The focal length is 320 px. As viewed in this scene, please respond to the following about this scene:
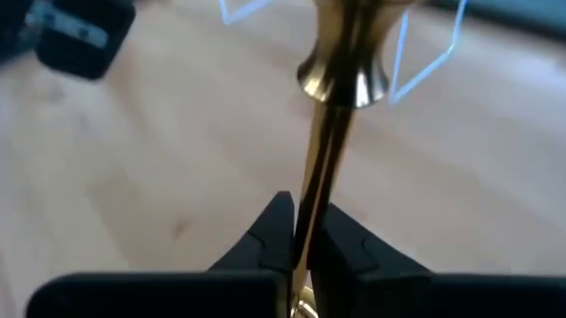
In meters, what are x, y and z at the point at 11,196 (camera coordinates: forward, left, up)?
(0.366, 0.319, -0.045)

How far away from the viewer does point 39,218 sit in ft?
1.118

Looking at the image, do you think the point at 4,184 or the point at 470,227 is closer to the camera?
the point at 470,227

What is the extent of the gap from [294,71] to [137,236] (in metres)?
0.280

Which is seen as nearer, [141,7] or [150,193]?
[150,193]

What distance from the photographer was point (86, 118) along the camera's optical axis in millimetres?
437

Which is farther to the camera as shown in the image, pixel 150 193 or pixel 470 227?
pixel 150 193

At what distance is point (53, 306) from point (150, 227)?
0.306 meters

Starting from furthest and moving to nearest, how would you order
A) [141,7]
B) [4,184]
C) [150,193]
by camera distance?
1. [141,7]
2. [4,184]
3. [150,193]

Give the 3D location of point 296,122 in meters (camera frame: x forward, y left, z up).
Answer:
(0.378, -0.015, 0.043)

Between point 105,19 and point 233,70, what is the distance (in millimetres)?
261

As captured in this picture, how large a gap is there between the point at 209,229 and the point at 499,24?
457 millimetres

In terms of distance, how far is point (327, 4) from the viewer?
0.175 ft

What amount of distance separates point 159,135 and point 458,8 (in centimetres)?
45.8

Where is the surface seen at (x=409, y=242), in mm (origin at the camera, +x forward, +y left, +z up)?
(275, -105, -70)

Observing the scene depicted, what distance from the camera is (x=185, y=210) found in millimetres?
323

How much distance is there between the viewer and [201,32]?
0.536 m

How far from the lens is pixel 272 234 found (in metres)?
0.074

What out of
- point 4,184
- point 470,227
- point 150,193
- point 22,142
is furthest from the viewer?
point 22,142

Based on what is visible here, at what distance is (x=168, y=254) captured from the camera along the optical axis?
296 mm

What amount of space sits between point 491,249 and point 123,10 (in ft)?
1.066

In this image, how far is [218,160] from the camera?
0.357m

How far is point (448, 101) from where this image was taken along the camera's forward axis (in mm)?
367
